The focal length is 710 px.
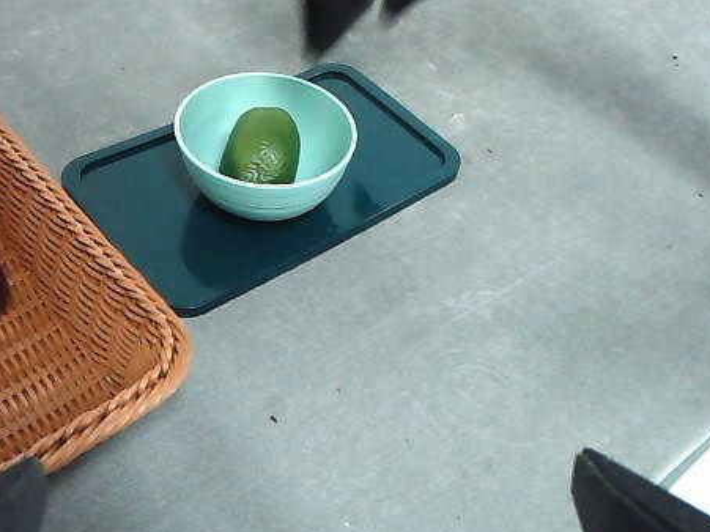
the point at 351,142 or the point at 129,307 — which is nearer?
the point at 129,307

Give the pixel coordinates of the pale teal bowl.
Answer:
[321, 172]

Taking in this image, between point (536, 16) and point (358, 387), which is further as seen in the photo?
point (536, 16)

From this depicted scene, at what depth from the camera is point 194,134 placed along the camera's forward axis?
19.00 inches

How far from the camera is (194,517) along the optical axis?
35.1 cm

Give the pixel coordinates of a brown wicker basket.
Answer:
[96,347]

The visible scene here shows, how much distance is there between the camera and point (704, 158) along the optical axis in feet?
1.990

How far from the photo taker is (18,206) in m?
0.424

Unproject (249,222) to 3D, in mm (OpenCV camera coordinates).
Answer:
(-72, -30, 489)

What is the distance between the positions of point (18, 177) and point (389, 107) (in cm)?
29.4

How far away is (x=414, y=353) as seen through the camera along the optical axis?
1.437 ft

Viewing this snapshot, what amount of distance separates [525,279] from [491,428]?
0.401 feet

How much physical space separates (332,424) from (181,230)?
0.172 m

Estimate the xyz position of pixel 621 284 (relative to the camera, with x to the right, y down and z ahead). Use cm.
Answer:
(18.1, 1.3, 50.1)

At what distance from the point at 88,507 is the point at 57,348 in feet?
0.315

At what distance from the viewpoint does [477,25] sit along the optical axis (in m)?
0.699

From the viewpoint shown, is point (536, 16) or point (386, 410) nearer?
point (386, 410)

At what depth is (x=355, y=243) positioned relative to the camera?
494 millimetres

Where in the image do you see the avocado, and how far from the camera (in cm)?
[262,145], 47.7 cm

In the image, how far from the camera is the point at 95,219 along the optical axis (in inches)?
18.49
